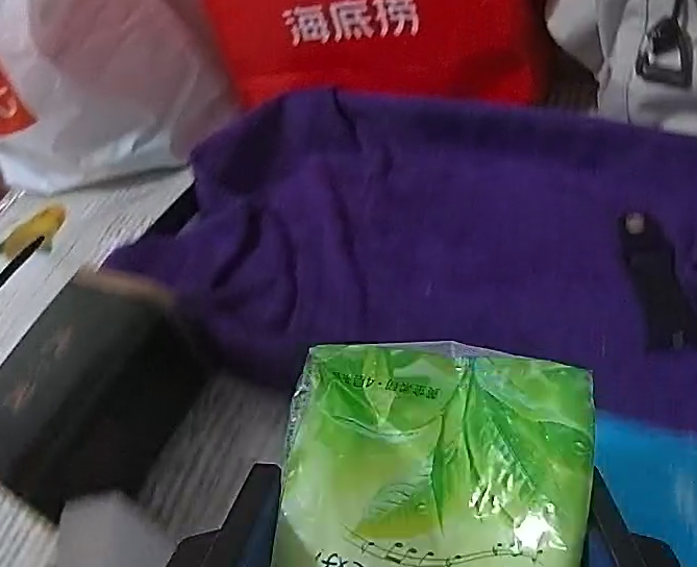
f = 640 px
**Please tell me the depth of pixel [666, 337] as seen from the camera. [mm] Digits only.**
266

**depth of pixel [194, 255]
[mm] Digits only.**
380

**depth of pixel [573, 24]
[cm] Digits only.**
35.6

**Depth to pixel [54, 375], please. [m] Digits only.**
0.269

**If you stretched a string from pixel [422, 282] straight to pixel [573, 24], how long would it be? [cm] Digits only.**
18.9

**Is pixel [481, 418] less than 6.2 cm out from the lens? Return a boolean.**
false

